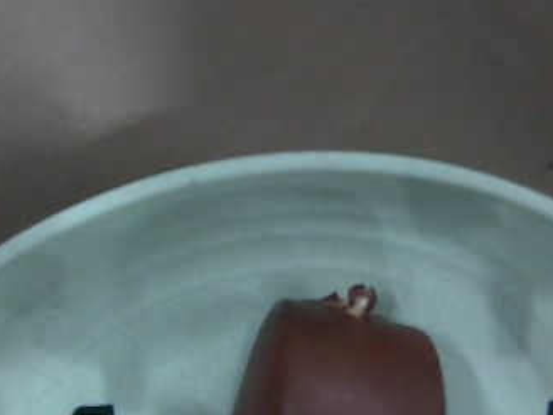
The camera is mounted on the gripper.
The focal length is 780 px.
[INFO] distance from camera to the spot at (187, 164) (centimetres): 15.6
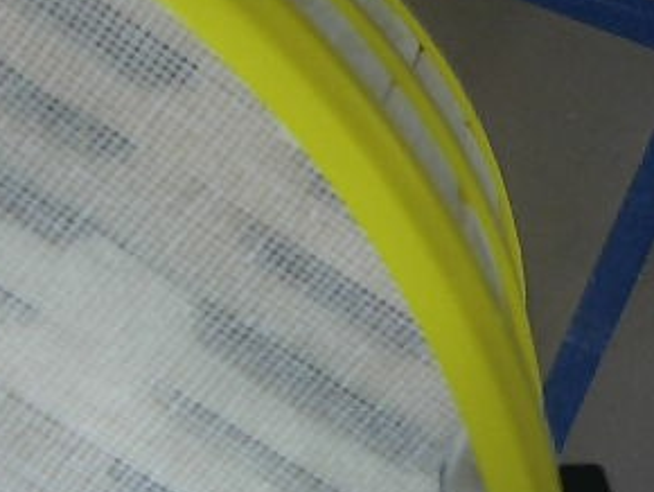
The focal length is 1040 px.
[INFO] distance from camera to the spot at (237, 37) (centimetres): 10.7
